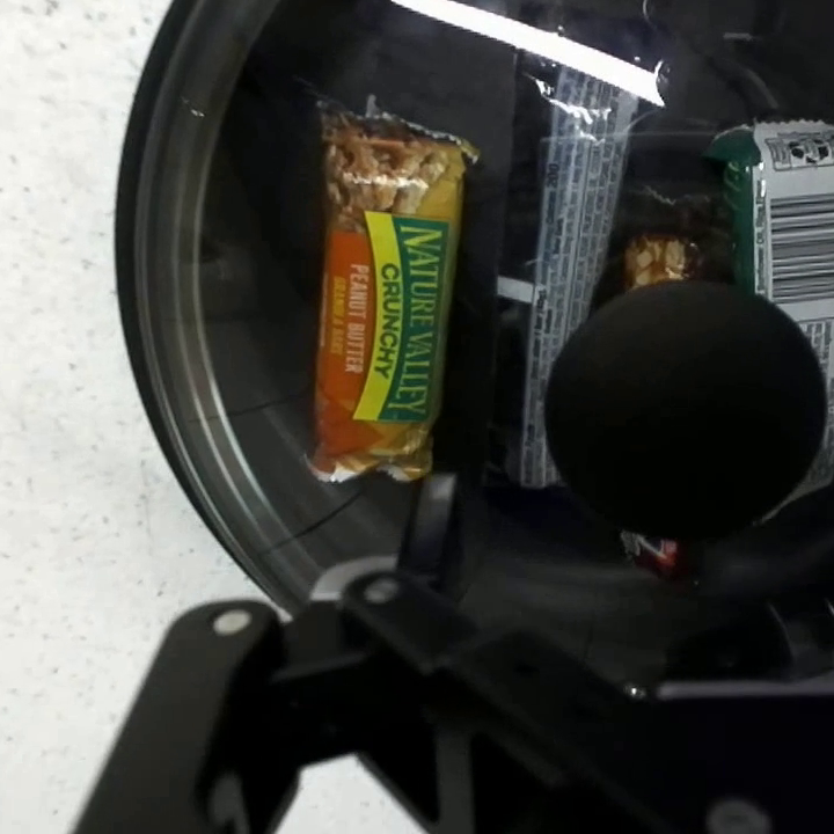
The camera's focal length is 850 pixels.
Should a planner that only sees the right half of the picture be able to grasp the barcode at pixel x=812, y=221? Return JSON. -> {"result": "yes"}
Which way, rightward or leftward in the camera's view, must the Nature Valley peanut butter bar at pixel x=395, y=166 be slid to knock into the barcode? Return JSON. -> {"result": "rightward"}
